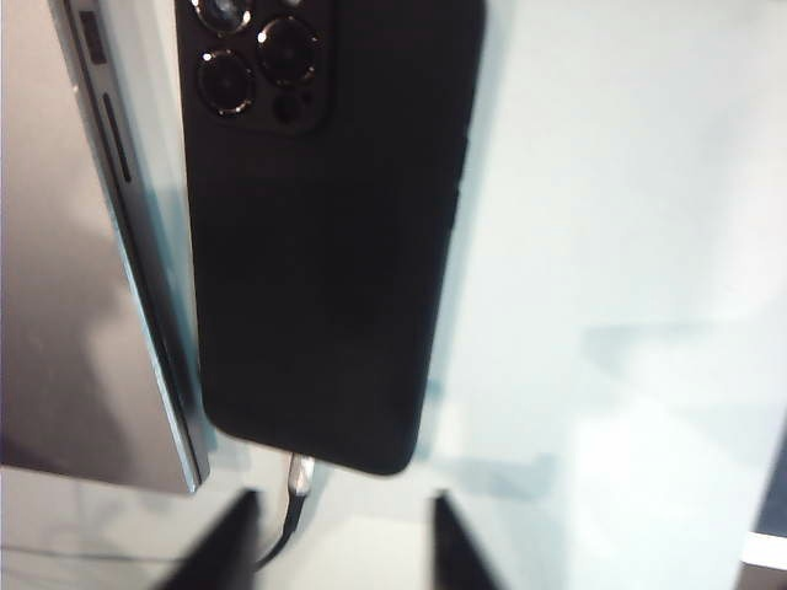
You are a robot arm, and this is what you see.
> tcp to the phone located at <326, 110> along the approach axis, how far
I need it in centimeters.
8.6 cm.
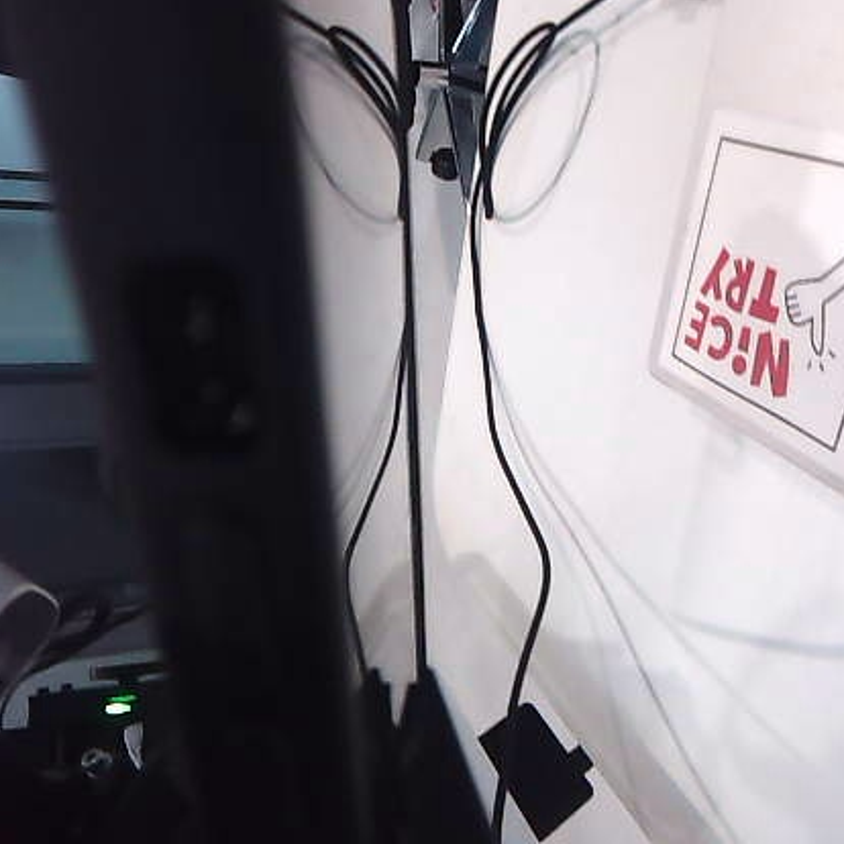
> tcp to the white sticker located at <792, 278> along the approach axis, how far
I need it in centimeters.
18.5 cm.
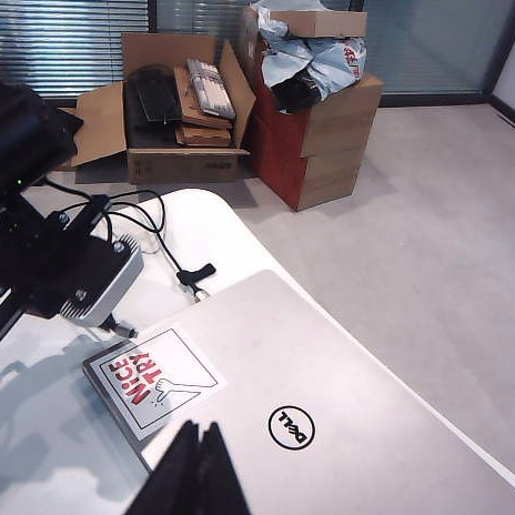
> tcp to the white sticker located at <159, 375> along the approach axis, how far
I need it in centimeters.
26.3 cm.
